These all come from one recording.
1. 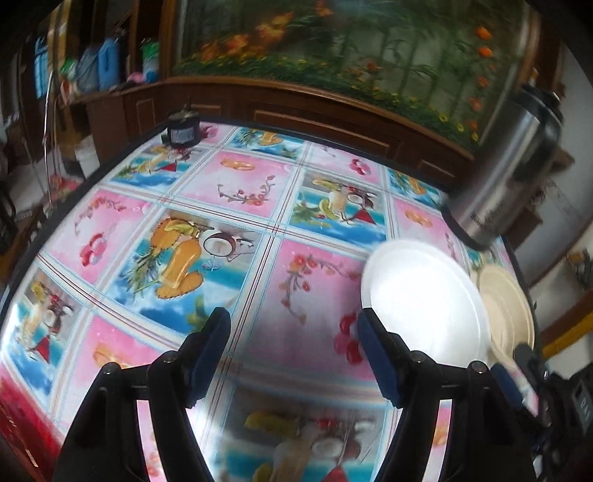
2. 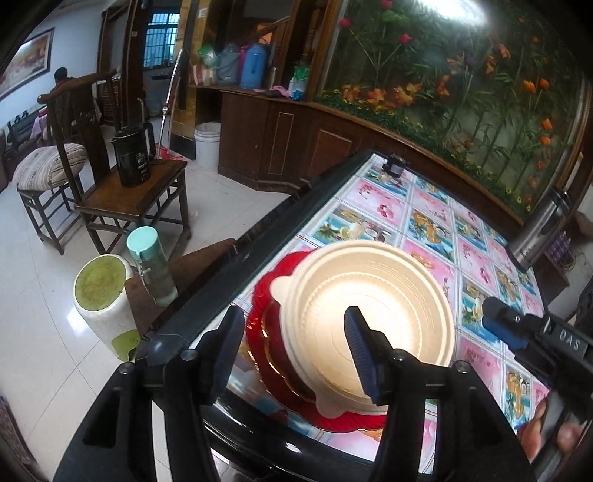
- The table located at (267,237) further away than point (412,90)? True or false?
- False
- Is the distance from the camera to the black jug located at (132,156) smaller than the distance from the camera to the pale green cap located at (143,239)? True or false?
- False
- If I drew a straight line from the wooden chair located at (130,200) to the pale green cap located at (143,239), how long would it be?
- Close to 19.5 inches.
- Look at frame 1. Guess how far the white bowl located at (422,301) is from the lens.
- Roughly 7.9 inches from the viewpoint.
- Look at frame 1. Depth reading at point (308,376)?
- The camera is 6.1 inches from point (308,376).
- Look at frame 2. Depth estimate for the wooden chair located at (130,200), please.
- Estimated at 26.1 inches.
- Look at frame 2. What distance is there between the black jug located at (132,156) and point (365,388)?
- I'd say 37.3 inches.
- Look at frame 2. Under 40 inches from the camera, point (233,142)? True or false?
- False
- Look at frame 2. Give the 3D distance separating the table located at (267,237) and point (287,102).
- About 49.3 inches.
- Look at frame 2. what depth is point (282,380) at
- Somewhere near 6.1 inches.
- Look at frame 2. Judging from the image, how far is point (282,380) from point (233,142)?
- Straight line: 64.7 inches.
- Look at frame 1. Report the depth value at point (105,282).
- I'd estimate 6.4 inches.
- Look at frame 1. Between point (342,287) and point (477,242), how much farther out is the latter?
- That's about 2.9 inches.
